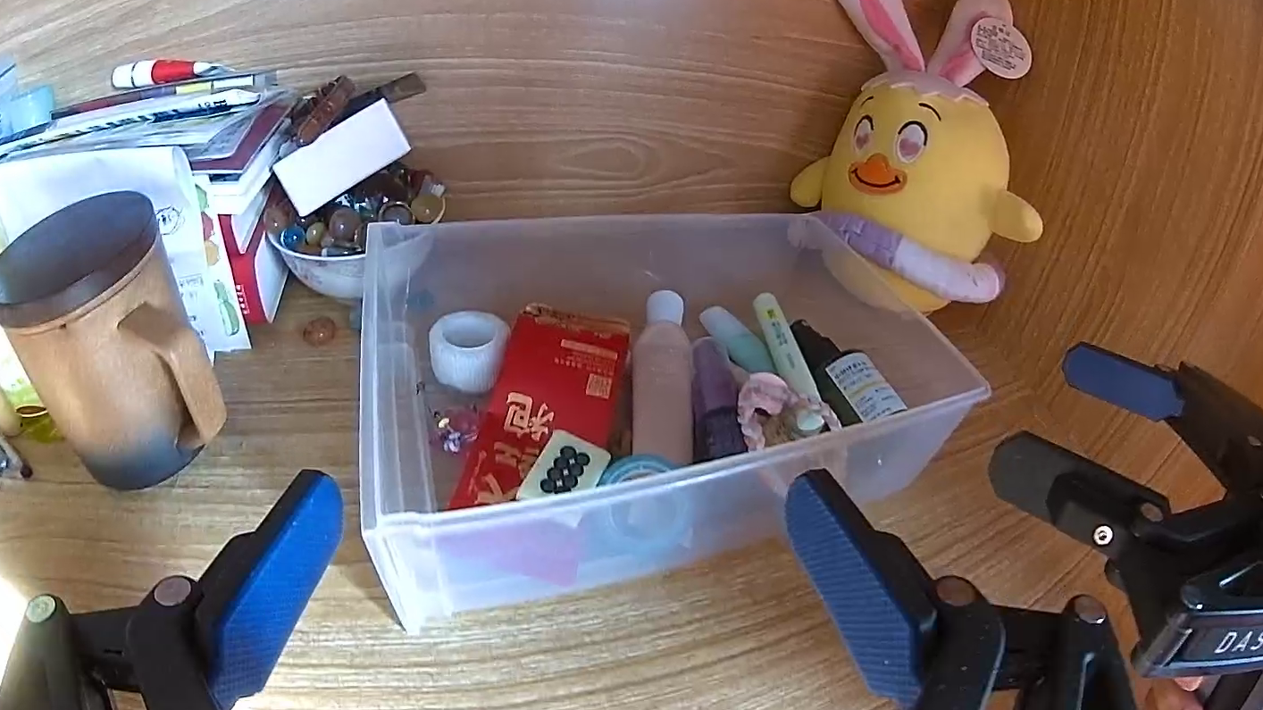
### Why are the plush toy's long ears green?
They're pink and white, not green.

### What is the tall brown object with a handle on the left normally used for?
It is a mug, normally used for holding drinks.

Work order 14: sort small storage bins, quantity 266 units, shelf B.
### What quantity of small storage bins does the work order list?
266 units

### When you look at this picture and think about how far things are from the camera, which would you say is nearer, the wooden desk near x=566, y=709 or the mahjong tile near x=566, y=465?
the wooden desk

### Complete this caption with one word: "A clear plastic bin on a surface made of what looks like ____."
Wood

